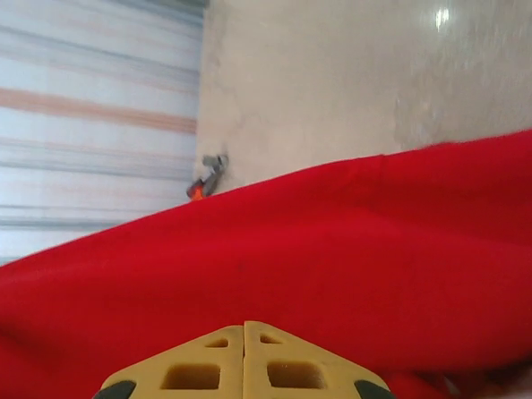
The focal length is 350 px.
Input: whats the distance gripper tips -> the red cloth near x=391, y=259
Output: 12.2 cm.
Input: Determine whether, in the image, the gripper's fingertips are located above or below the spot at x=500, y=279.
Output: Below.
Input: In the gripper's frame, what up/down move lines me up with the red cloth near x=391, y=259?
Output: 3.4 cm down.
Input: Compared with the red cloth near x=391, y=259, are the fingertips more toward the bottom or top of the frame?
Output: Bottom.
